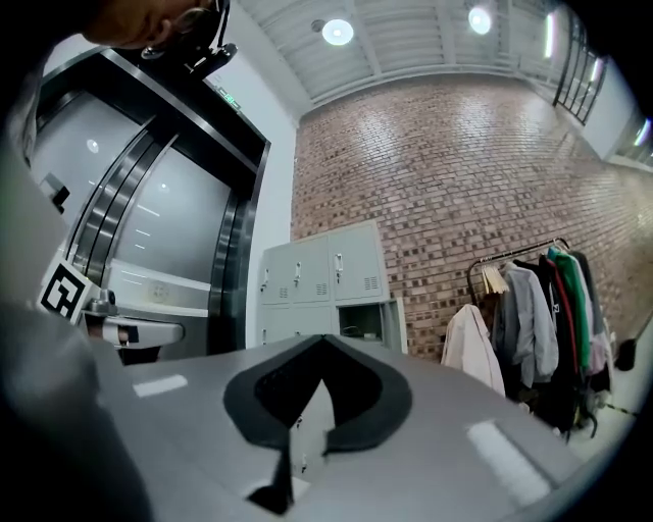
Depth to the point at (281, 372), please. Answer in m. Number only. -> 0.061
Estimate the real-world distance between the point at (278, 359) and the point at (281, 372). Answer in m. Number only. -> 0.007
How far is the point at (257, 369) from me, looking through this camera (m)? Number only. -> 0.055
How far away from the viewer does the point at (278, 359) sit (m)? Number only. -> 0.066
